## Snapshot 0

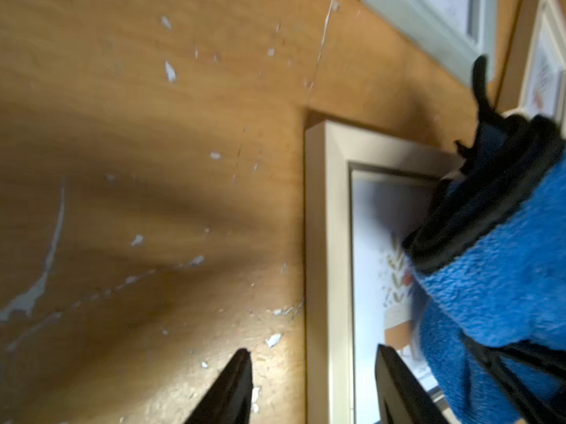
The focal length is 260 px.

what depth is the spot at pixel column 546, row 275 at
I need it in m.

About 0.099 m.

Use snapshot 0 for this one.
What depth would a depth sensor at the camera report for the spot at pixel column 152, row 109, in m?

About 0.123 m.

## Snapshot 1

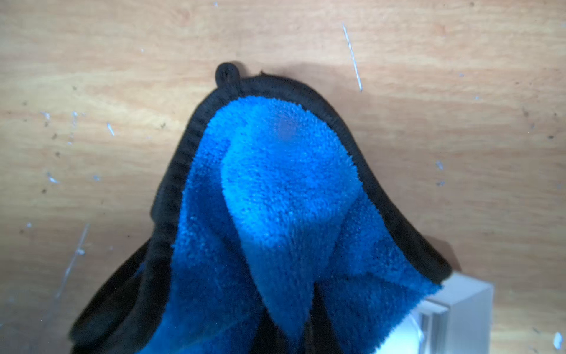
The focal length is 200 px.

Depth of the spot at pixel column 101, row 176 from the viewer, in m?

About 0.137 m.

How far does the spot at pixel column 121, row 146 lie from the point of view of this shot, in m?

About 0.141 m.

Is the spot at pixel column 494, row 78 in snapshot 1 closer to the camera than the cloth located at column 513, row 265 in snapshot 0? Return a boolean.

False

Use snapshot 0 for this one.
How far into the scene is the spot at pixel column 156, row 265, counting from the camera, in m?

About 0.122 m.

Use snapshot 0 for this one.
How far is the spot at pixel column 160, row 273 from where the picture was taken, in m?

About 0.122 m.

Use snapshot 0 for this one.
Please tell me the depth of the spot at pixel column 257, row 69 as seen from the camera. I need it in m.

About 0.146 m.

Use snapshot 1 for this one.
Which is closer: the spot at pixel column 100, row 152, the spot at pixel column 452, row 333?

The spot at pixel column 452, row 333.

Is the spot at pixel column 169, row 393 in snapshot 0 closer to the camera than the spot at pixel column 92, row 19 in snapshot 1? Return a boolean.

True

